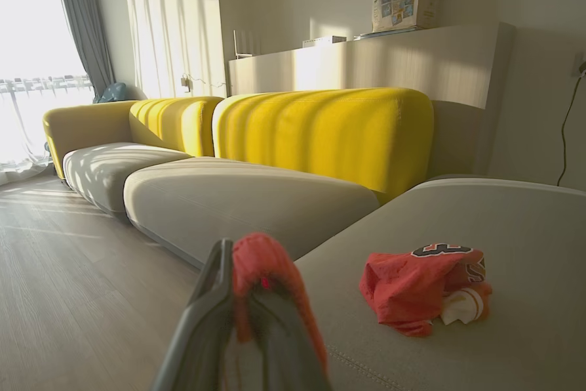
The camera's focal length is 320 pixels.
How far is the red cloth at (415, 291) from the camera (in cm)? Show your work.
Physical size ≈ 17.6 cm
Edges: (366, 299), (485, 281)
Size in pixels = √((485 - 366)² + (299 - 281)²) = 120 px
Depth = focal length · physical size / size in pixels = 320 · 17.6 / 120 = 46.9 cm
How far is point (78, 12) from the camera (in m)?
3.267
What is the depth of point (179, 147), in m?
2.210
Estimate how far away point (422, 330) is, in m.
0.462
